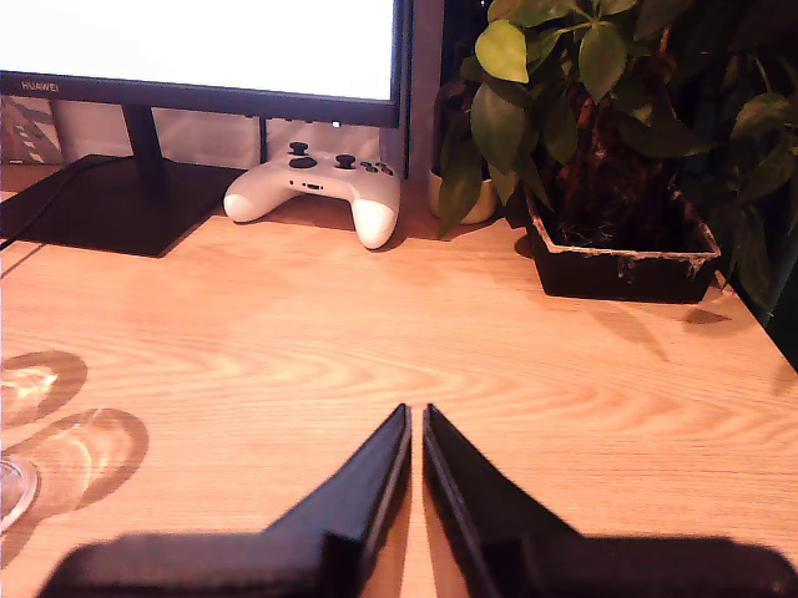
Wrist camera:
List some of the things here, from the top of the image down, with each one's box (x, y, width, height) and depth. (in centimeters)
- potted green plant: [440, 0, 358, 303], 37.6 cm
- black computer monitor: [0, 0, 410, 255], 38.9 cm
- picture: [0, 96, 64, 68], 61.4 cm
- white game controller: [224, 142, 176, 107], 48.0 cm
- beige plant pot: [428, 171, 71, 53], 51.4 cm
- clear glass: [0, 457, 39, 76], 27.3 cm

